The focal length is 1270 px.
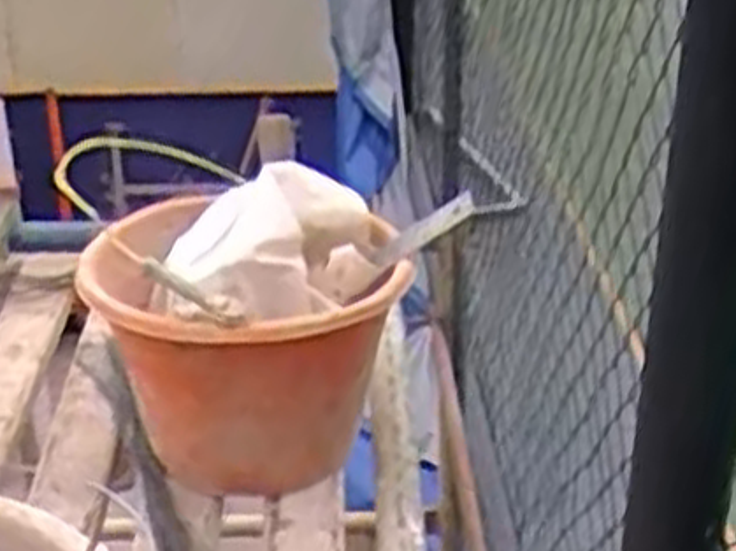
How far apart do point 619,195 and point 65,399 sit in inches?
25.25

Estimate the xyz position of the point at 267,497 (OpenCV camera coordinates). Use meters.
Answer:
(-0.088, 0.195, 1.110)

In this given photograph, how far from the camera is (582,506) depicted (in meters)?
1.72

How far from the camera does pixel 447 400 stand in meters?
1.75

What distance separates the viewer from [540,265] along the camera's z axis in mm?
1939

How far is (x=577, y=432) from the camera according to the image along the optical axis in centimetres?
174.2

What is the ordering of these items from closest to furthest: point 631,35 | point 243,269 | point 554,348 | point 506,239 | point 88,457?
point 243,269 → point 88,457 → point 631,35 → point 554,348 → point 506,239

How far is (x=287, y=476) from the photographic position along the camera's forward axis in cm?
111.4

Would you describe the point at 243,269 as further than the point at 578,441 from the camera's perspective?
No

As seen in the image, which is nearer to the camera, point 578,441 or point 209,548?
point 209,548

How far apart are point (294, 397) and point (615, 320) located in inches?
21.87

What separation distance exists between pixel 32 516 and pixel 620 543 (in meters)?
0.93

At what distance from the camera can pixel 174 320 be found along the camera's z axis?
1023 millimetres

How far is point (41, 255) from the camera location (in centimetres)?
154.8

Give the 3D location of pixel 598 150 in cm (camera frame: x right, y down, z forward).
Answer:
(28.5, -15.6, 158.7)

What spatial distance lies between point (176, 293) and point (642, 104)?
0.56m

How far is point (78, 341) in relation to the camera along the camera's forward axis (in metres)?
1.32

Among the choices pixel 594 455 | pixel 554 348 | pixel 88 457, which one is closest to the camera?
pixel 88 457

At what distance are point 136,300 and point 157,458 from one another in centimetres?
14.9

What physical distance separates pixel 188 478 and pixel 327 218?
10.35 inches

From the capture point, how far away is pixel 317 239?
3.743 feet

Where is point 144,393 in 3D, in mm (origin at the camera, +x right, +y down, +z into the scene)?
(-202, 107, 1141)

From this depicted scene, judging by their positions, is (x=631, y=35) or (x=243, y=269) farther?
(x=631, y=35)
